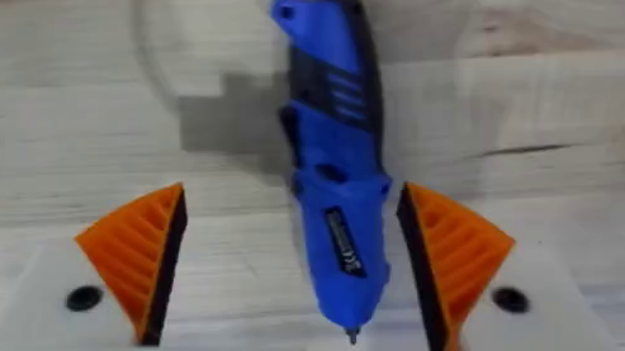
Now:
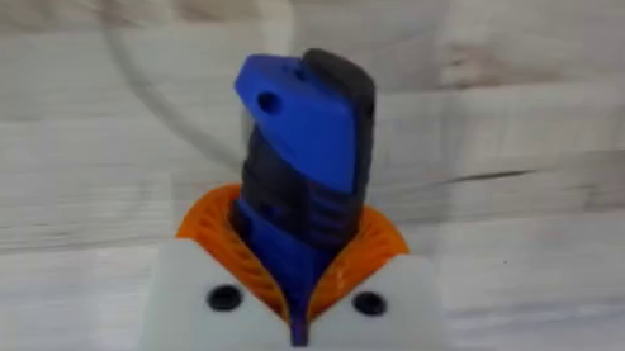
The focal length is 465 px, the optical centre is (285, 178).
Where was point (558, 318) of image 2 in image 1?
[595, 308]
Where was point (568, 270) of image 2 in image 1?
[607, 255]
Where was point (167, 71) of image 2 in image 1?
[189, 35]
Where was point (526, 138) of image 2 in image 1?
[565, 110]
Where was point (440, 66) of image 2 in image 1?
[472, 31]
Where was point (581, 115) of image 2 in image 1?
[624, 85]
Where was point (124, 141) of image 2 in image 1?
[144, 110]
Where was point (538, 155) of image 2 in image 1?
[577, 128]
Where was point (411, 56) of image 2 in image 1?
[443, 19]
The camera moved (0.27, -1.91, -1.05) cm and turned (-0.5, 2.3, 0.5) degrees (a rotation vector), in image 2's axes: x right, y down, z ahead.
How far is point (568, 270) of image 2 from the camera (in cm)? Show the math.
Same point in image 1: (607, 255)
Lens distortion: small
With the camera's turn undone = (607, 255) rotated by (0.5, -2.3, -0.5) degrees = (580, 246)
Shift in y = 246 - 270 = -24 px
Pixels from centre = 246 - 178 = 68 px
Depth = (focal length × move down - pixels from centre × move ahead) / shift = (465 × (-1.91) - 68 × (-1.05)) / (-24) = (-888.15 - (-71.4)) / (-24) = -816.75 / (-24) = 34.0 cm
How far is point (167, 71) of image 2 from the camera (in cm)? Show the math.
Same point in image 1: (189, 35)
Lens distortion: small
With the camera's turn undone = (189, 35) rotated by (0.5, -2.3, -0.5) degrees = (168, 30)
Shift in y = 30 - 71 = -41 px
Pixels from centre = 30 - 178 = -148 px
Depth = (focal length × move down - pixels from centre × move ahead) / shift = (465 × (-1.91) - (-148) × (-1.05)) / (-41) = (-888.15 - 155.4) / (-41) = -1043.55 / (-41) = 25.5 cm
